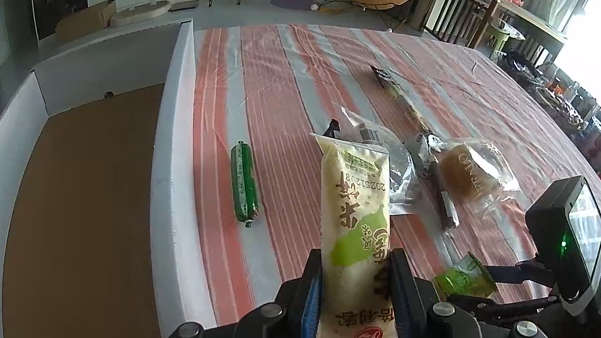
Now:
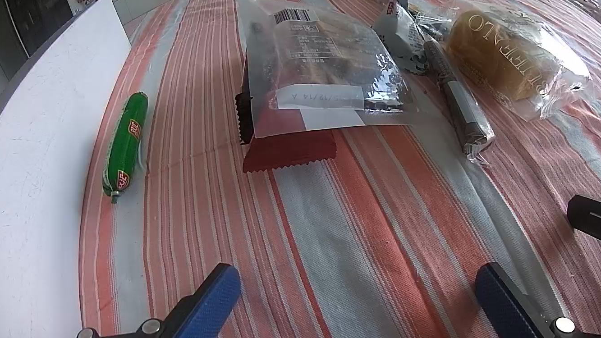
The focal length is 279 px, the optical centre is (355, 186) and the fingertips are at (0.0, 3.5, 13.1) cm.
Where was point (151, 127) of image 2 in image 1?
[257, 173]
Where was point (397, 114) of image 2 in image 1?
[413, 206]
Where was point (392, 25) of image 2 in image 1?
[417, 148]
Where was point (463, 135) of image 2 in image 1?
[444, 222]
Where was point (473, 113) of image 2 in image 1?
[451, 212]
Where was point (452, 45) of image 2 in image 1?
[445, 163]
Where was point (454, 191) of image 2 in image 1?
[437, 248]
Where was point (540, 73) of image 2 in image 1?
[489, 191]
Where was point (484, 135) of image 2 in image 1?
[454, 224]
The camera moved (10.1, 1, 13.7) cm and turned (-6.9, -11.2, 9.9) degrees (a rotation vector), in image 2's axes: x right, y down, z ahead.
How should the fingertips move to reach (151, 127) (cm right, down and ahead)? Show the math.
In image 1: (257, 173)
Lens distortion: too large to triangulate
Estimated depth ≈ 16.6 cm
Right of the camera ≈ -15.5 cm
Down from the camera ≈ -4.5 cm
Offset = (right, down, depth) − fingertips = (-15.5, -4.5, 16.6) − (0.0, 3.5, 13.1) = (-15.5, -8.0, 3.5) cm
If I closed now, would that point be between the fingertips? no
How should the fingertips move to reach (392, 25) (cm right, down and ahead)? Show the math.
In image 1: (417, 148)
Lens distortion: large, but it has little effect on this depth
With the camera's turn undone = (417, 148) rotated by (6.9, 11.2, -9.9) degrees = (469, 93)
Parallax in x = 469 − 392 = 77 px
Pixels from centre = 469 − 355 = 114 px
Depth = (focal length × move right − pixels from centre × move ahead) ÷ parallax = (279 × 10.1 − 114 × 13.7) ÷ 77 = (2817.9 − 1561.8) ÷ 77 = 1256.1 ÷ 77 = 16.3 cm
Right of the camera ≈ 2.4 cm
Down from the camera ≈ -10.8 cm
Offset = (right, down, depth) − fingertips = (2.4, -10.8, 16.3) − (0.0, 3.5, 13.1) = (2.4, -14.3, 3.2) cm
If I closed now, would that point be between the fingertips? no
